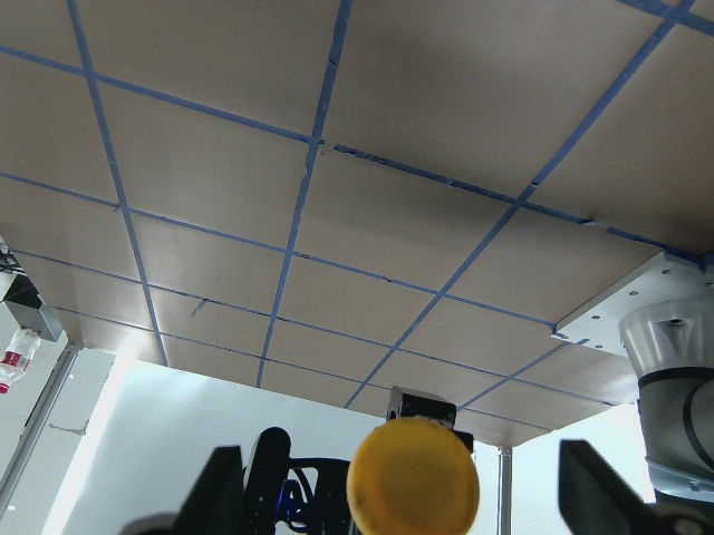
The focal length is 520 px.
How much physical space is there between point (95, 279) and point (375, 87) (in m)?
0.700

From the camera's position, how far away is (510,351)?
91.5 centimetres

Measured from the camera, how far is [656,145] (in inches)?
19.13

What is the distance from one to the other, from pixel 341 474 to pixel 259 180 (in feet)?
1.319

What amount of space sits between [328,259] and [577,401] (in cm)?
65.4

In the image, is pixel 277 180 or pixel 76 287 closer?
pixel 277 180

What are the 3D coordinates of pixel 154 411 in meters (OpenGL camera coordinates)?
(-0.538, -0.381, -1.326)

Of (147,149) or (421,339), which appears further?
(421,339)

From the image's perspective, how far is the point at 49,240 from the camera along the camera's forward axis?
2.747ft

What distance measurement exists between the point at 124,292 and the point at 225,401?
522 millimetres

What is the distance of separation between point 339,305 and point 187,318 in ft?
1.127

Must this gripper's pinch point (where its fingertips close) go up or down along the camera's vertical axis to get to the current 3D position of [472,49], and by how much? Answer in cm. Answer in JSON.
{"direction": "up", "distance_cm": 24.1}

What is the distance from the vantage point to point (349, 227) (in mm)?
675

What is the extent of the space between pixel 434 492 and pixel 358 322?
75.6 cm

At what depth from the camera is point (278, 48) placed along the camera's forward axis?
1.514ft

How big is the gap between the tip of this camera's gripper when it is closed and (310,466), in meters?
0.176

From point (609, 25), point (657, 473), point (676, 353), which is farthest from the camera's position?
point (676, 353)

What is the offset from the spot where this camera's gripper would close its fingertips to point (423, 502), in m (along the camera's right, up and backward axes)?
(0.007, -0.011, 0.006)

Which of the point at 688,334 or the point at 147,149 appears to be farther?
the point at 688,334

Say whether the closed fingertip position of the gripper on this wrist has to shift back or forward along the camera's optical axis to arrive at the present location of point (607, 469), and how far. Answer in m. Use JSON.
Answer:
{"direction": "back", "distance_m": 0.035}

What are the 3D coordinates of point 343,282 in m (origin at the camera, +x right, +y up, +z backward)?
(-0.032, -0.029, -0.800)

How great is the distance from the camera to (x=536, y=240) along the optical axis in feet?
2.079

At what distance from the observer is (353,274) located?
2.543 feet

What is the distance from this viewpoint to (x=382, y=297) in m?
0.819

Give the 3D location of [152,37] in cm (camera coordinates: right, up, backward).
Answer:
(-19.4, 20.8, -47.2)

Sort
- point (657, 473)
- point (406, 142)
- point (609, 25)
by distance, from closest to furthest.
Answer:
point (609, 25), point (406, 142), point (657, 473)

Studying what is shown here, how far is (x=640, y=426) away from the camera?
2.170 ft
